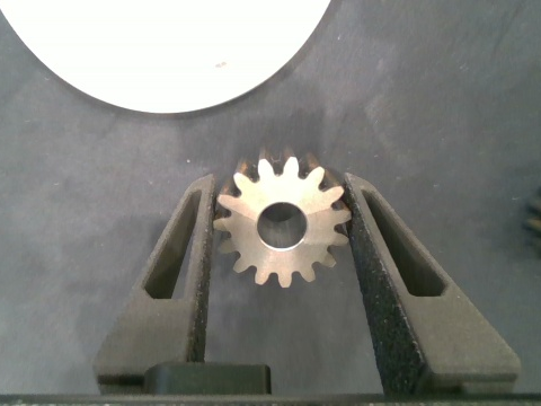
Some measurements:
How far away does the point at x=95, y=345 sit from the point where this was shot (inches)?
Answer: 6.9 in
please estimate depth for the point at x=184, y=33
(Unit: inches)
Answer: 5.5 in
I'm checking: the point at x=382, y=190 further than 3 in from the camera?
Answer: yes
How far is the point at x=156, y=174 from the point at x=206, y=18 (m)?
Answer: 0.065 m
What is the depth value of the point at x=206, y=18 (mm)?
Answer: 137 mm
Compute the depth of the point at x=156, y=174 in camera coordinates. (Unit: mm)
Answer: 155 mm
